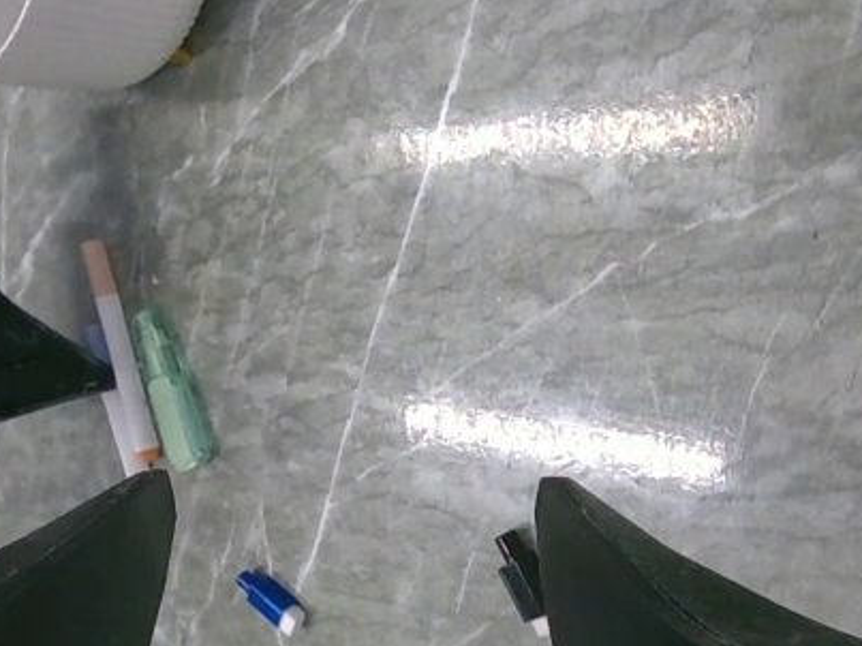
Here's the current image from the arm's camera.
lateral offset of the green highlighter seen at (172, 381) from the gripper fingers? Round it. Roughly 10 centimeters to the left for the green highlighter seen at (172, 381).
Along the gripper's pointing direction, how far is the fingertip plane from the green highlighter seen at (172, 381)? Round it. 19 centimeters or so.
